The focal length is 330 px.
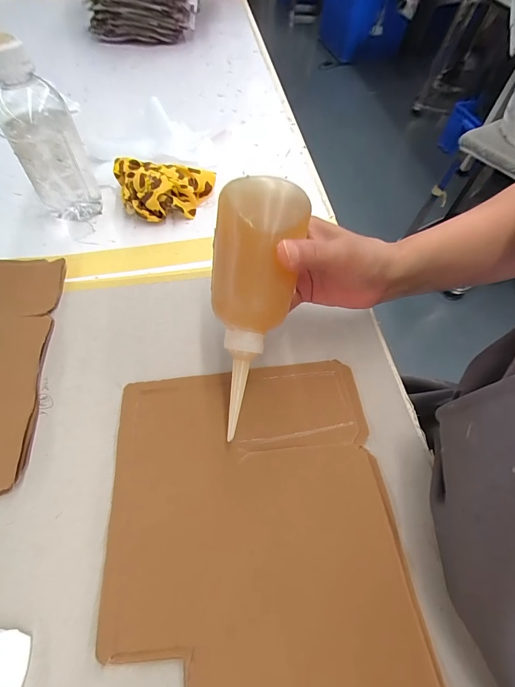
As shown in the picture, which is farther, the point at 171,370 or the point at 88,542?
the point at 171,370

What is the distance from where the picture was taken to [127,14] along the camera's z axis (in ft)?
2.392

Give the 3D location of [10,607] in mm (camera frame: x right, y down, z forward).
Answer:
(-157, 167, 185)

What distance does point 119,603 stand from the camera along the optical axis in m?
0.188

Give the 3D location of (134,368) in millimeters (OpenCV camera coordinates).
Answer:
(-112, 24, 292)

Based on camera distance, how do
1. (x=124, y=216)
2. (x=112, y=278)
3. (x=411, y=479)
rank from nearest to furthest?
(x=411, y=479)
(x=112, y=278)
(x=124, y=216)

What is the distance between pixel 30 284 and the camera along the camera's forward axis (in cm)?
34.3

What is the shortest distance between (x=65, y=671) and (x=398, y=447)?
0.261 m

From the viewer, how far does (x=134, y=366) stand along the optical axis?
0.294 metres

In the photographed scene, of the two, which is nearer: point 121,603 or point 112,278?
point 121,603

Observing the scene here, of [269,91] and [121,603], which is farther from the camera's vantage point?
[269,91]

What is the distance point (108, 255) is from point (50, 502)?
0.269 meters

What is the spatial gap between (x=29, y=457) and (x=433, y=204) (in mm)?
1773

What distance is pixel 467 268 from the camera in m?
0.299

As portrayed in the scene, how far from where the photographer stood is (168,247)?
0.389 metres

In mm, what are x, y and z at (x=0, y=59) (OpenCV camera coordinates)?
(-227, -246, 300)

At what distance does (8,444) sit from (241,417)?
0.186 meters

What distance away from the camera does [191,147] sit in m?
0.505

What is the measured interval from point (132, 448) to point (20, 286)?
22.6cm

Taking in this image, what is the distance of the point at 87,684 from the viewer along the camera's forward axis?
0.169 metres

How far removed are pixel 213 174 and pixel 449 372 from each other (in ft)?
1.983

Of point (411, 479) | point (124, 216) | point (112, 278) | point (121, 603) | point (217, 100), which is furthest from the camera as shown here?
point (217, 100)

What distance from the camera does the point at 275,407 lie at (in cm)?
27.4
